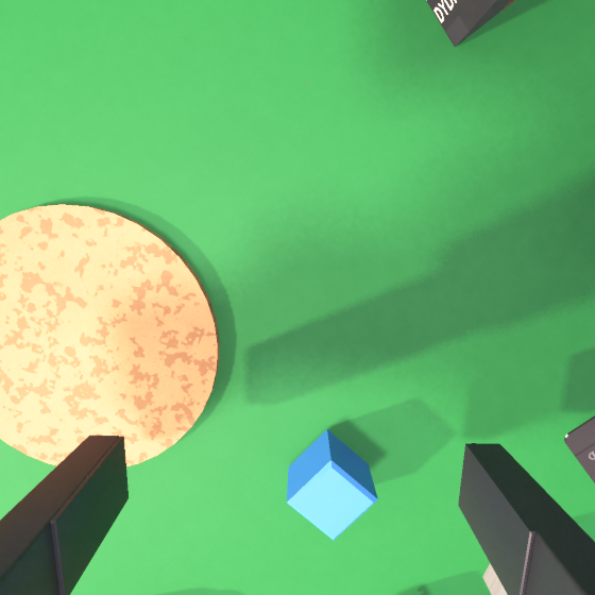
camera to the block near (330, 485) distance pls
(A) 262 mm
(B) 1097 mm
(C) 536 mm
(D) 128 mm
Answer:
(D) 128 mm
camera to the spot at pixel (458, 189) distance pls
(A) 130 mm
(B) 79 mm
(C) 48 mm
(D) 29 mm
Answer:
(A) 130 mm
camera to the coaster near (99, 335) distance pls
(A) 588 mm
(B) 284 mm
(C) 137 mm
(D) 1217 mm
Answer:
(C) 137 mm
